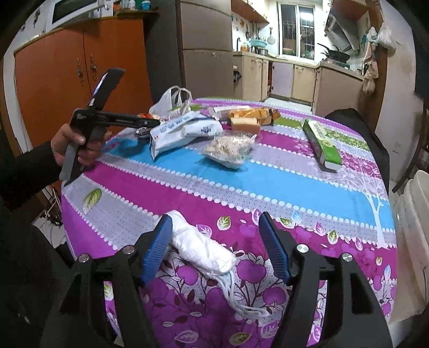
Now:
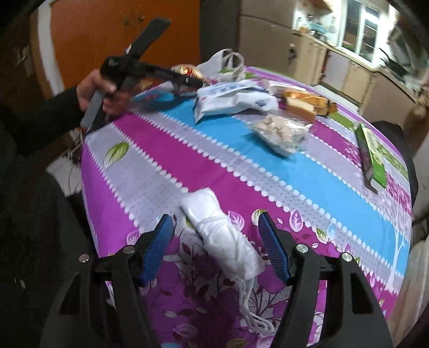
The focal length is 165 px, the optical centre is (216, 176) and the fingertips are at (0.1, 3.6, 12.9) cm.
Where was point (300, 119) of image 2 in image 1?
[245, 133]
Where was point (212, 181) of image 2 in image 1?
[176, 204]
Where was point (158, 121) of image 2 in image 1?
[123, 165]
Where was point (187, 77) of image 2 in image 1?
[146, 120]
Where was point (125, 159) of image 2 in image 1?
[101, 203]
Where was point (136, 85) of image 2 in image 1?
[104, 135]
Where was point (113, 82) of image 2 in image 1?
[82, 134]
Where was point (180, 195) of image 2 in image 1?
[153, 221]
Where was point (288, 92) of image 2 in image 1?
[232, 113]
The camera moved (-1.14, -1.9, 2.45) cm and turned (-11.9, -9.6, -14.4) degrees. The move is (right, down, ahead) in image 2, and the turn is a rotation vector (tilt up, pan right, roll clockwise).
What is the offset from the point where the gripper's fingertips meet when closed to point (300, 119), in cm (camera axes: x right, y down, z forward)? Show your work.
Same point in image 1: (245, 133)
Lens distortion: too large to triangulate
Estimated depth ~ 20.3 cm
Right of the camera ~ 12.1 cm
Down from the camera ~ -8.2 cm
From the fingertips = (right, down, depth) - fingertips = (12.1, -8.2, 20.3) - (0.1, 3.6, 12.9) = (12.0, -11.8, 7.4) cm
Between the fingers? no
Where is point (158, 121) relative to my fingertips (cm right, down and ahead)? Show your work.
Same point in image 1: (123, 165)
Lens distortion: too large to triangulate
Estimated depth ~ 22.9 cm
Right of the camera ~ -8.7 cm
Down from the camera ~ -8.4 cm
From the fingertips = (right, down, depth) - fingertips = (-8.7, -8.4, 22.9) - (0.1, 3.6, 12.9) = (-8.8, -12.0, 10.0) cm
Between the fingers? no
